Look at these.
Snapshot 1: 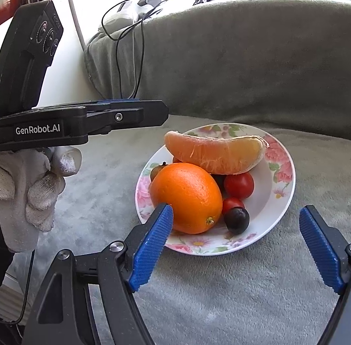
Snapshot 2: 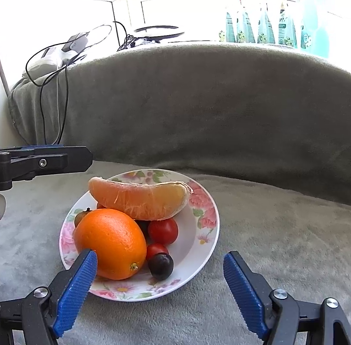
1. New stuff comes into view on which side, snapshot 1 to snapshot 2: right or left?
Right.
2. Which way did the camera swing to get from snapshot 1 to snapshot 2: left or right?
Right.
